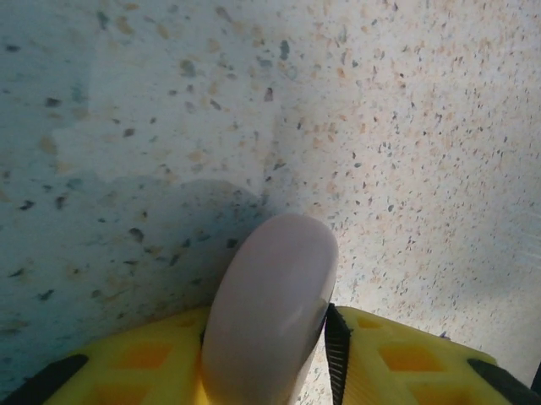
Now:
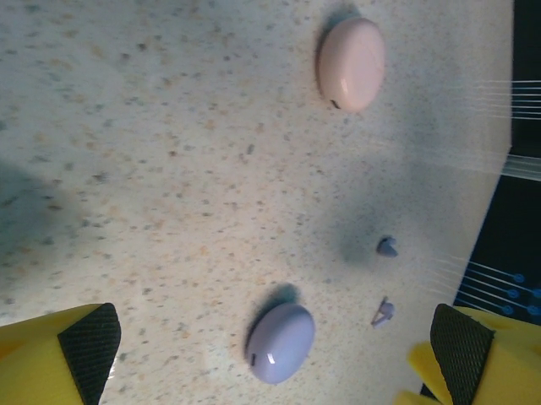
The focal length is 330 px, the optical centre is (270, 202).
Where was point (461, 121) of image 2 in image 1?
out of view
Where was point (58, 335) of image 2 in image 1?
on the gripper
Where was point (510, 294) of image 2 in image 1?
out of view
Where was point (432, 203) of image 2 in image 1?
[518, 235]
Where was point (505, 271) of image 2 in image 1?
out of view
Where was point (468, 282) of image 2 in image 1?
out of view
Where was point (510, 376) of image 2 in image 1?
moved
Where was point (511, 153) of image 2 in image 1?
out of view
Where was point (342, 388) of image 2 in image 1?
out of view
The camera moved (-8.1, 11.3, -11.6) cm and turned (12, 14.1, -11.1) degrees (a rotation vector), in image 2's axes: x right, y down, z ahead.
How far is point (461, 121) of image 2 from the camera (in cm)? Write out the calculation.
In image 1: out of view, so can't triangulate
Depth by eye: about 40.9 cm
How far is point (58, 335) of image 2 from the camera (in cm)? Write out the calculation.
In image 1: it moves with the camera, so can't triangulate
Depth by eye: about 7.0 cm
